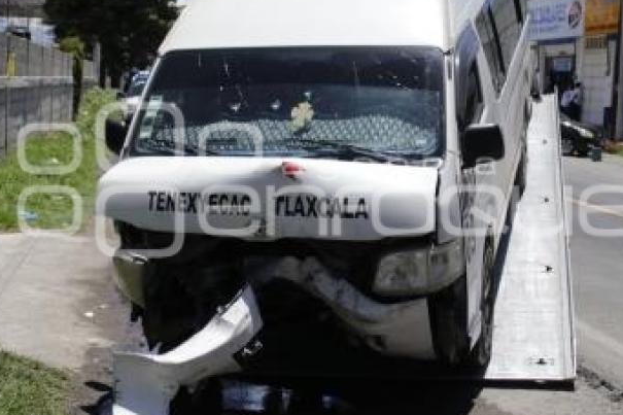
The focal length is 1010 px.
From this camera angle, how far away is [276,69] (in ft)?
20.4

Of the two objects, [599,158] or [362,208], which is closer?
[362,208]

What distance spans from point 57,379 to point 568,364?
318cm

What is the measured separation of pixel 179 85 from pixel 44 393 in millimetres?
2043

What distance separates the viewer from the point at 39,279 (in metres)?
9.19

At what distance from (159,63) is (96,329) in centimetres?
231

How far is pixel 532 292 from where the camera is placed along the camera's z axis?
7.50 meters

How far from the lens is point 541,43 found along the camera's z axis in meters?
42.0

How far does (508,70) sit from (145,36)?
41.8 m

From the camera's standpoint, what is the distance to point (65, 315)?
8.00m

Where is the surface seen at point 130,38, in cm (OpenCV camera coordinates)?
(-880, -819, 4885)

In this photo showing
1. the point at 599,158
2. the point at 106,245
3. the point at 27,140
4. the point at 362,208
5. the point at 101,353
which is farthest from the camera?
the point at 599,158

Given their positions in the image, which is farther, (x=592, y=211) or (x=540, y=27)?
(x=540, y=27)

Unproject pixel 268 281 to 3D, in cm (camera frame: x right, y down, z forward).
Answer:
(-24, 41, 563)

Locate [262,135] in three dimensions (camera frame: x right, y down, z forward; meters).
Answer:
(-0.29, -0.43, 5.97)

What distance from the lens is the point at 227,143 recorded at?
5.97m

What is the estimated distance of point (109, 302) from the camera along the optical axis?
8716 mm

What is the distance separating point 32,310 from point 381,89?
3611 millimetres

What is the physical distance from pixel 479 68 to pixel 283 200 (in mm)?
2250

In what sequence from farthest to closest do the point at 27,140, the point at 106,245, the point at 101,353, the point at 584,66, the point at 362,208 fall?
the point at 584,66, the point at 27,140, the point at 106,245, the point at 101,353, the point at 362,208

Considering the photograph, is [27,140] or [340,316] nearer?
[340,316]

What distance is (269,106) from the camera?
240 inches

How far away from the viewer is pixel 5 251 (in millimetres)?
10248
